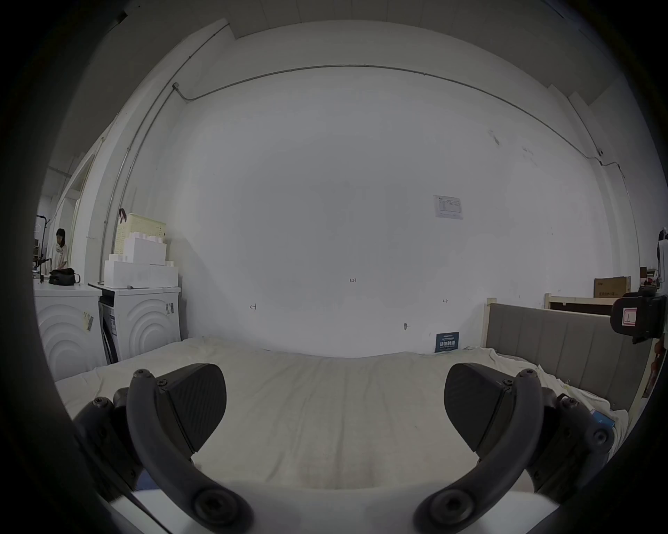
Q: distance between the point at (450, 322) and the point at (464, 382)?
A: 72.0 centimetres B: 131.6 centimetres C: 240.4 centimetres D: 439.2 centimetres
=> B
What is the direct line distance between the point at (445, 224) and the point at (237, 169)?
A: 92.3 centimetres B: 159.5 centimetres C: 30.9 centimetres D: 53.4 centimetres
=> B
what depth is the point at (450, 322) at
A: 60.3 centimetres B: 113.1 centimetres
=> B
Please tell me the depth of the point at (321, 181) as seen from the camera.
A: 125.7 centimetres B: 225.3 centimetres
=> A
